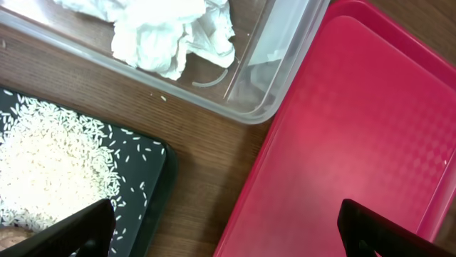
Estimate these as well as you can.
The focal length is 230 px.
Query: Determine how far the end effector tips are from the tub at (285, 64).
A) 0.064 metres
B) 0.101 metres
Result: B
